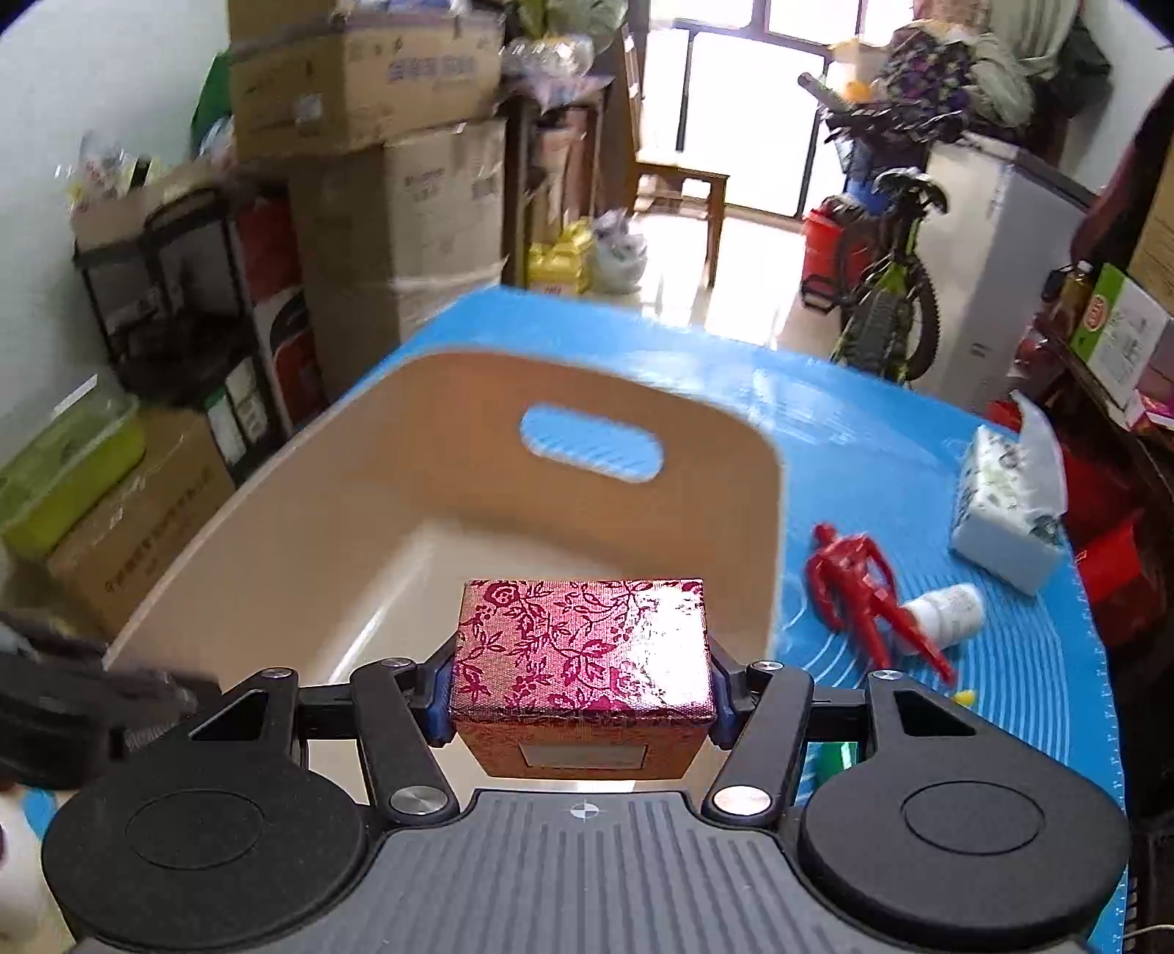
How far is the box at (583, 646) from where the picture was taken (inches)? 4.2 in.
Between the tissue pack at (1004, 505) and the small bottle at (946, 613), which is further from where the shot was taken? The tissue pack is the farther one.
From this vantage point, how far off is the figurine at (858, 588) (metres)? That's 0.299 m.
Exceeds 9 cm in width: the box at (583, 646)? no
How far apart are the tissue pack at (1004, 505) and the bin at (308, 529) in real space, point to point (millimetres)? Around 447 mm, point to point.
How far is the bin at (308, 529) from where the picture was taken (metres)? 0.232 m.
